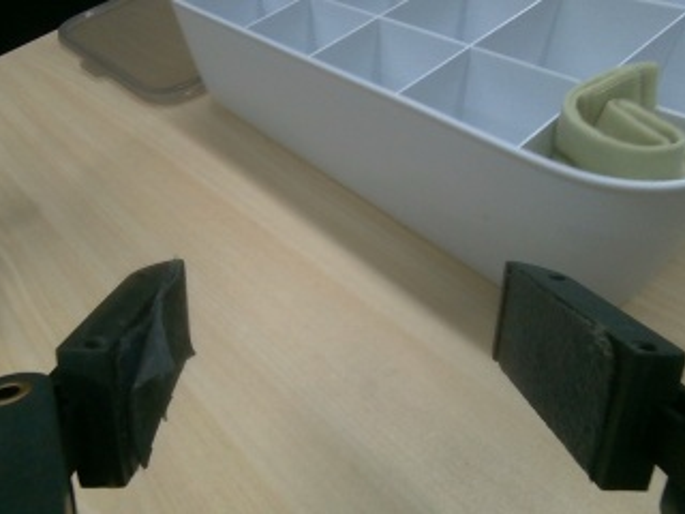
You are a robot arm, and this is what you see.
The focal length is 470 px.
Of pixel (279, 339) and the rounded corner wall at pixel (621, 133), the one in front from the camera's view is the rounded corner wall at pixel (621, 133).
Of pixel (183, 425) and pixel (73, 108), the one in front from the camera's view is pixel (183, 425).
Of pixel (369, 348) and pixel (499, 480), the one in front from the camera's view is pixel (499, 480).
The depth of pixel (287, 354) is 20.0cm.
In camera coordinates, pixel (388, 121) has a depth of 18.4cm.
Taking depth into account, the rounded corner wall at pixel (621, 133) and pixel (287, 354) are 15.1cm apart.
